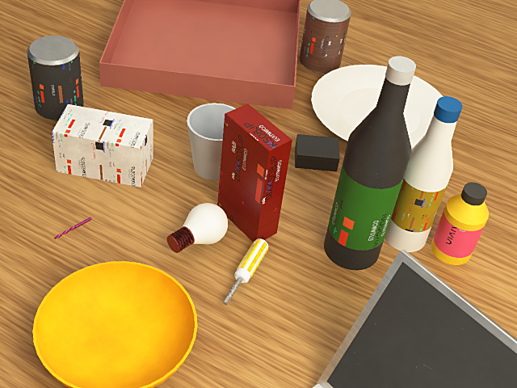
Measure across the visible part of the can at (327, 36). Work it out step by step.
Physical span ≈ 7.2 cm
Edge pixels: (303, 32), (345, 39)
Span in the image = √((345 - 303)² + (39 - 32)²) = 43 px
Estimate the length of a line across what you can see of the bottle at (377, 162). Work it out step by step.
Physical span ≈ 7.3 cm
Edge pixels: (345, 153), (405, 171)
Span in the image = √((405 - 345)² + (171 - 153)²) = 63 px
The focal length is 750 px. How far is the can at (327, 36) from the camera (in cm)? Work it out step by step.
Depth = focal length · physical span / span in the image = 750 · 7.2 / 43 = 125.6 cm
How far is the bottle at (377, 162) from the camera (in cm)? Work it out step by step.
Depth = focal length · physical span / span in the image = 750 · 7.3 / 63 = 86.9 cm
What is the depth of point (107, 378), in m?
0.83
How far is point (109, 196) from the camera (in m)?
1.04
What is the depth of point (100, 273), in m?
0.90
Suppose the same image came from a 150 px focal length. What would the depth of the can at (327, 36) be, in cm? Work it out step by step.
Depth = focal length · physical span / span in the image = 150 · 7.2 / 43 = 25.1 cm
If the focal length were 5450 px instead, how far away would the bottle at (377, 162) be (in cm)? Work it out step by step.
Depth = focal length · physical span / span in the image = 5450 · 7.3 / 63 = 631.5 cm
